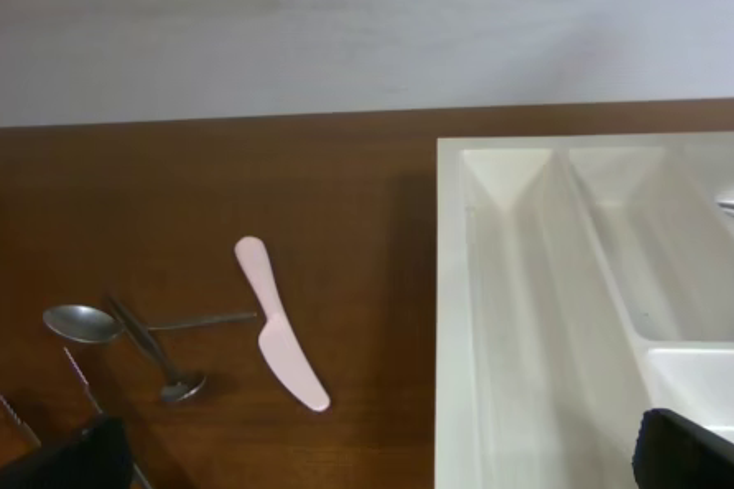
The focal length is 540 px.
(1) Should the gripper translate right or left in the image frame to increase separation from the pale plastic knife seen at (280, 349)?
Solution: Right
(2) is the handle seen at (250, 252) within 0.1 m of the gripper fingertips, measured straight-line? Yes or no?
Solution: No
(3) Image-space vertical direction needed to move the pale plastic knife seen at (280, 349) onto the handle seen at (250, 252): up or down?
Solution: Up
